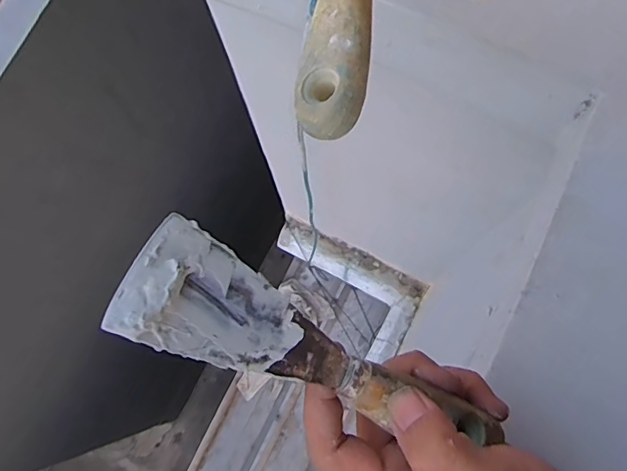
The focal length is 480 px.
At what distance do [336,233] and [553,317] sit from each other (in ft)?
3.126

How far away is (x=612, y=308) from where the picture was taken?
0.288 metres

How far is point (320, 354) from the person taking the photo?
0.192 m

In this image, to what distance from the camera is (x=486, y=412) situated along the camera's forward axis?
21.4 cm

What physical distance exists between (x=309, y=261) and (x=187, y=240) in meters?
1.060

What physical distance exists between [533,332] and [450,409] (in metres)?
0.106

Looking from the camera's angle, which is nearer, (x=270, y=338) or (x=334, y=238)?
(x=270, y=338)

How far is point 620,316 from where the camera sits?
287mm

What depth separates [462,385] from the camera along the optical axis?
21.5cm

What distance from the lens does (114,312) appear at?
0.543 ft

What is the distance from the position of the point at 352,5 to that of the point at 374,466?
19.1 cm

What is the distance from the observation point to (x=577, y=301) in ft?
0.941

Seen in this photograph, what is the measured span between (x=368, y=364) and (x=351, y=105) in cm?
10.7

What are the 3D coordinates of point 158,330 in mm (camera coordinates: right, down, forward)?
(-53, 33, 169)

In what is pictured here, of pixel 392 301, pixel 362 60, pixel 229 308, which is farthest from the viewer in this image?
pixel 392 301

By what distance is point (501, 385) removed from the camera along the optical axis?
26.8cm

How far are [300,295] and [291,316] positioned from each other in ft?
6.219

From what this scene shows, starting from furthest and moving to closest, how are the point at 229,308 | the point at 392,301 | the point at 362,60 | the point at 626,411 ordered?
the point at 392,301, the point at 626,411, the point at 362,60, the point at 229,308

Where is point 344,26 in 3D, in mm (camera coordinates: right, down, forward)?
(13, -89, 202)

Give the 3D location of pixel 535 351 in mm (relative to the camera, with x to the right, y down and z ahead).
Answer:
(132, 69, 275)

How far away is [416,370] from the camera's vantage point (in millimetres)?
212

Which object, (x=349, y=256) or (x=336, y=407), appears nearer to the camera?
(x=336, y=407)

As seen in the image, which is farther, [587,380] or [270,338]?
[587,380]
